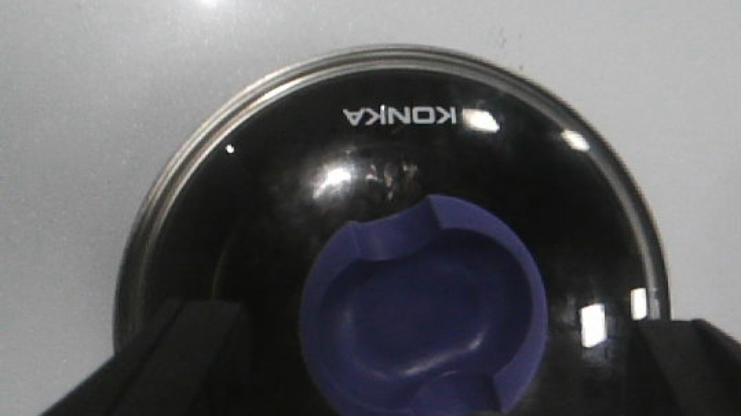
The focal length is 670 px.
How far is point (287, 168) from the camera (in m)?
0.206
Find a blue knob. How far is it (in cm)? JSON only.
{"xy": [423, 309], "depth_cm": 16.7}
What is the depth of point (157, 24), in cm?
30.3
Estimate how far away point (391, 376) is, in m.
0.163
